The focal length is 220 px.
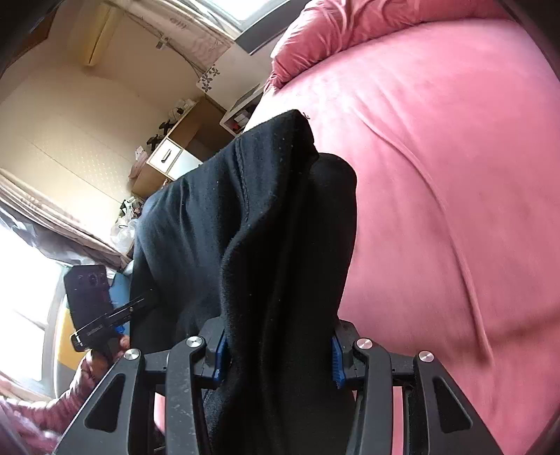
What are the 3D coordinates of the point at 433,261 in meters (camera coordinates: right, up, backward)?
(0.129, -0.014, -0.145)

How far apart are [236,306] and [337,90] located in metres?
0.525

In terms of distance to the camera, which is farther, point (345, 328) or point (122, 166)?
point (122, 166)

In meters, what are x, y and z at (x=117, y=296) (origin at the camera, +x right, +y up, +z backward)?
(-1.017, -0.322, -1.063)

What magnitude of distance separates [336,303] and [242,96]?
1.872 m

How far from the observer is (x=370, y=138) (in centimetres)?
25.8

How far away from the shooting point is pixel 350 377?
6.4 centimetres

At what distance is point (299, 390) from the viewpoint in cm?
8.0

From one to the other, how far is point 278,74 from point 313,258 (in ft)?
3.142

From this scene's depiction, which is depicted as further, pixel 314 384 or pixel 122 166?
pixel 122 166

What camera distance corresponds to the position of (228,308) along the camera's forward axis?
0.262 ft

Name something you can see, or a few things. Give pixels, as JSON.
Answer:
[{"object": "cream wall", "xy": [70, 116]}]

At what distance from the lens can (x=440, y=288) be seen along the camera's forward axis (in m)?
0.131

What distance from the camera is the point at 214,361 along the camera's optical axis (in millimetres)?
70

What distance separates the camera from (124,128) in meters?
1.427

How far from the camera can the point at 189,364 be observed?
63mm

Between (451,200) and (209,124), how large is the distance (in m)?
2.138

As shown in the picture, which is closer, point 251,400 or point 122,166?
point 251,400
